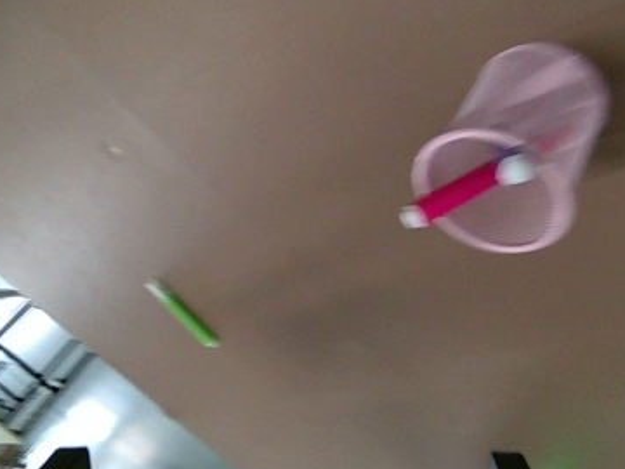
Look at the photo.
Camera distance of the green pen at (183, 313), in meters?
0.962 meters.

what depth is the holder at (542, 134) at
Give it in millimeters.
349 millimeters.

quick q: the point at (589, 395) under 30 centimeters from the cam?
No.

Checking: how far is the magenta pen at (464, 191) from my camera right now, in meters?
0.387 meters.

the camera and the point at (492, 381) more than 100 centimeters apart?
No.

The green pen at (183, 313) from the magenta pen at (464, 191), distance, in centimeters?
64.9 centimeters.

